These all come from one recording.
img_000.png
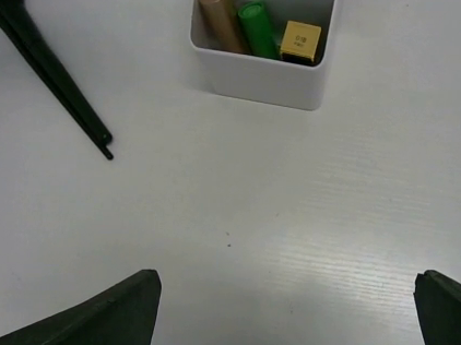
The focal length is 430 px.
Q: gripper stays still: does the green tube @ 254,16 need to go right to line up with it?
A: yep
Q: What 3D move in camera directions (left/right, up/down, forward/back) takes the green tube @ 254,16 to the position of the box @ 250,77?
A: left 0.4 cm, down 3.6 cm and forward 2.0 cm
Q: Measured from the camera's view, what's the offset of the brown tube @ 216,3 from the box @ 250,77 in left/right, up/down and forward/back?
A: left 1.9 cm, up 3.9 cm and back 3.0 cm
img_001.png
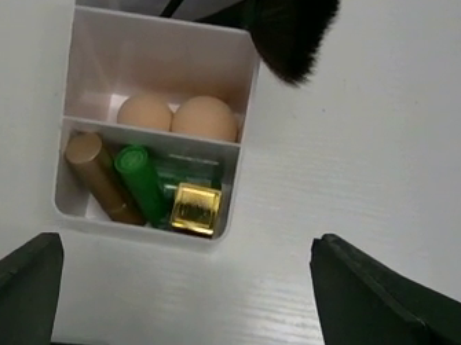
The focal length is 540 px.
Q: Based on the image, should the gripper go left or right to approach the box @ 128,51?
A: left
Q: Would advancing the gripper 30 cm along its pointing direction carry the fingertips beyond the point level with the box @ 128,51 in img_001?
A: yep
